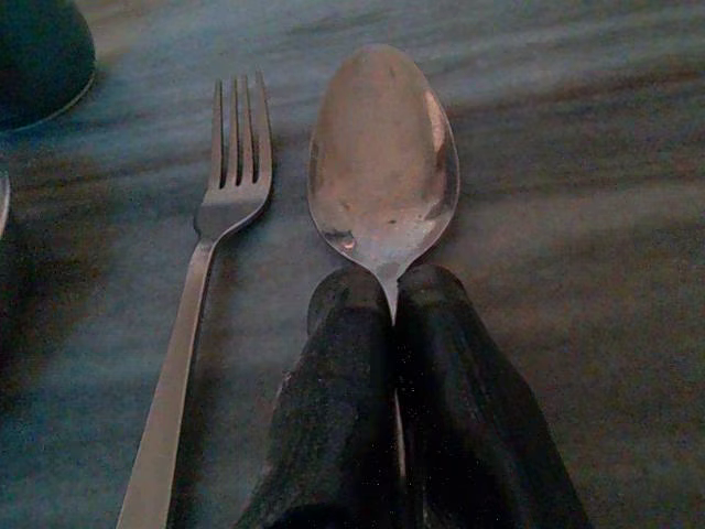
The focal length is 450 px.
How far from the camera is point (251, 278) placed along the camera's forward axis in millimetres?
120

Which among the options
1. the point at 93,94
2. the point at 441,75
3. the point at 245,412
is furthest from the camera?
the point at 93,94

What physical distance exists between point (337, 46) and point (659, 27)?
4.45 inches

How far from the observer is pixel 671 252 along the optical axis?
10.6 cm

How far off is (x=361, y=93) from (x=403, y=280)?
0.204 ft

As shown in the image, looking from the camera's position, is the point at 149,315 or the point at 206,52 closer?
the point at 149,315

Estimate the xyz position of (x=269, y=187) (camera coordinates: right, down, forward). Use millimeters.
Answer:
(-25, -21, 131)

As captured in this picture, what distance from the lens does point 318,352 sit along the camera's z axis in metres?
0.068

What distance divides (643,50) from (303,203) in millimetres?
121

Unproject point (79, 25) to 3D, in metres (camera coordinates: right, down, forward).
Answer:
(-0.116, -0.099, 0.188)

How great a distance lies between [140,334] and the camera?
4.55 inches

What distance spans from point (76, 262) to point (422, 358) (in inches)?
4.63

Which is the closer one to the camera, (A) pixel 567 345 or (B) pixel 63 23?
(A) pixel 567 345

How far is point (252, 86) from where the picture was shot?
0.550 ft

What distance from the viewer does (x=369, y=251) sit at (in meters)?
0.118

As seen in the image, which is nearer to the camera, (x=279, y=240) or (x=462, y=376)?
(x=462, y=376)

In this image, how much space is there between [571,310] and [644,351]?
16mm

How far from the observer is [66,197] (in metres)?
0.157

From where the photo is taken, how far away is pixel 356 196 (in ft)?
0.406

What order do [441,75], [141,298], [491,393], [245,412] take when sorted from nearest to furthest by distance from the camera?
[491,393], [245,412], [141,298], [441,75]

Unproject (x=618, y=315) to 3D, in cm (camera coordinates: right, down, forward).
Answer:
(6.0, 1.3, 10.0)

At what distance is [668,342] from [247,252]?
0.103 metres

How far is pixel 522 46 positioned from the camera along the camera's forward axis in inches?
6.18
